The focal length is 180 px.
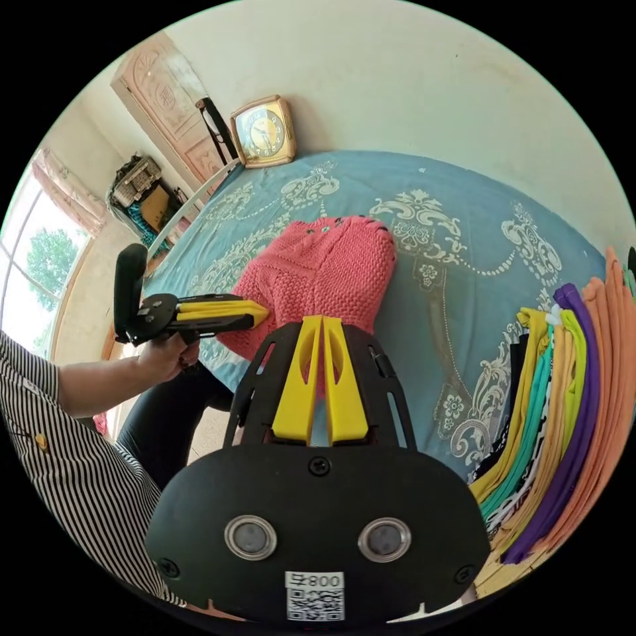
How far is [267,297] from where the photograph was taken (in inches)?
10.10

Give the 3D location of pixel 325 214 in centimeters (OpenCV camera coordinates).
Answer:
(1.4, -27.3, 42.2)

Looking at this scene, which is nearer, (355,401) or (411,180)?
(355,401)

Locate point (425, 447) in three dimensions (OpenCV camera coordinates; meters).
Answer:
(0.149, 0.176, 0.200)

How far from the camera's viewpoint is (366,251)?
0.842ft

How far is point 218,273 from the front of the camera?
0.448 metres

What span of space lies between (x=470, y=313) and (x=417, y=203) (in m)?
0.297

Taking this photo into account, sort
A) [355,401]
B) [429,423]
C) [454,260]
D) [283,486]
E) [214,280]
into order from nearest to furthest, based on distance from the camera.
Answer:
1. [283,486]
2. [355,401]
3. [429,423]
4. [454,260]
5. [214,280]

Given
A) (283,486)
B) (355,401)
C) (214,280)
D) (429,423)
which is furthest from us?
(214,280)

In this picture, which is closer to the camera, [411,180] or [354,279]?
[354,279]

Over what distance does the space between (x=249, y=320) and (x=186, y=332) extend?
82mm

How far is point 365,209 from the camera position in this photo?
39.5cm

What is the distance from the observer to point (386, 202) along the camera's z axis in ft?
1.264

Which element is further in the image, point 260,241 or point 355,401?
point 260,241

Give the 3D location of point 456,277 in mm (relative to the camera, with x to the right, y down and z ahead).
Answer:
(250, -82, 279)

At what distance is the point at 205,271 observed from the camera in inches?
18.63

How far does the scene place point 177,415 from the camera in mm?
302

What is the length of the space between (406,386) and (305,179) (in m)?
0.659

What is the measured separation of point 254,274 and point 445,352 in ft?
1.032

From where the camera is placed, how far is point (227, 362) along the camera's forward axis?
1.091 feet

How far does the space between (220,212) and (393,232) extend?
644 millimetres

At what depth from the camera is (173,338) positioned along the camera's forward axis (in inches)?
7.52

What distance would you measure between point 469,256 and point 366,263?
0.242 m
